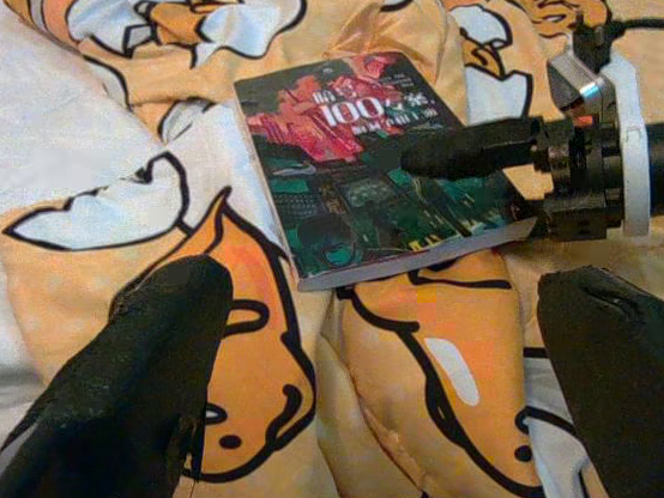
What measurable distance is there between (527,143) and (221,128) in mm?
210

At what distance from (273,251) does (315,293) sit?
3.4cm

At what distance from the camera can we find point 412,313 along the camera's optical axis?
0.850 feet

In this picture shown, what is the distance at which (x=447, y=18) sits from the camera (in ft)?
1.40

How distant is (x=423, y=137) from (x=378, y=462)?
204mm

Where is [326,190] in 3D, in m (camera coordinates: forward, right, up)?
(0.296, -0.003, 0.035)

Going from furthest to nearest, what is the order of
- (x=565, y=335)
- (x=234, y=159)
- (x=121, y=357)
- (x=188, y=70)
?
(x=188, y=70) > (x=234, y=159) > (x=565, y=335) > (x=121, y=357)

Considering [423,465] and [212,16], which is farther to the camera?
[212,16]

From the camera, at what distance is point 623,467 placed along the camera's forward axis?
7.2cm

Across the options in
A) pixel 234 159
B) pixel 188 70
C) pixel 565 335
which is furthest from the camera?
pixel 188 70

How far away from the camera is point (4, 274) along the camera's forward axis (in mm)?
320

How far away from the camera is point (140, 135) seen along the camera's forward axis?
41.2cm

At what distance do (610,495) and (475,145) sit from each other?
0.674ft

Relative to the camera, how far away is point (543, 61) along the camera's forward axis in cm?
43.9

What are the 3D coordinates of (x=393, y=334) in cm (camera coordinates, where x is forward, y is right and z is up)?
(25.7, 3.2, -4.5)

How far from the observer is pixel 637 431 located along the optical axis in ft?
0.23

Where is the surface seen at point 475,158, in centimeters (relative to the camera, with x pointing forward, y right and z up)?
(25.7, 7.6, 4.8)

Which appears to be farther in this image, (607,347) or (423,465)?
(423,465)

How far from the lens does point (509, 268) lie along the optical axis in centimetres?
28.7

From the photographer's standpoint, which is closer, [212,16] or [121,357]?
[121,357]

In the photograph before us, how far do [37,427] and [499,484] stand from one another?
22.3 centimetres

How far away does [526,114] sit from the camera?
1.308ft

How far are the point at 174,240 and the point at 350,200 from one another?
11.1 cm
